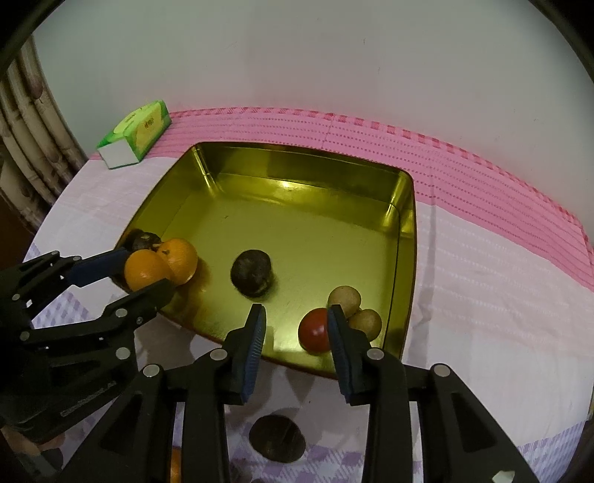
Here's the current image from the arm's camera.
**Please tell me whether pixel <305, 268> or the green tissue box @ <136, 134> is farther from the camera. Tell me briefly.**
The green tissue box @ <136, 134> is the farther one.

**Which object has the greater depth, the gold tin tray @ <407, 238> or the red fruit @ <314, 331>? Tell me briefly.**
the gold tin tray

**Who's closer to the camera, pixel <265, 261> or pixel <201, 74>? Tell me briefly.**
It looks like pixel <265, 261> is nearer.

**How far into the scene is pixel <311, 418>, counting from the camera? Tell me briefly.**
Maybe 13.5 centimeters.

**Tell me how far into the scene pixel <317, 152> sits, measured from the camera. Tell me briefly.**
About 20.1 centimeters from the camera.

**When you look at this picture and think about how far things are from the camera, which would you say is nearer, pixel <356, 95> or pixel <321, 281>? Tell me briefly.**
The closer one is pixel <321, 281>.

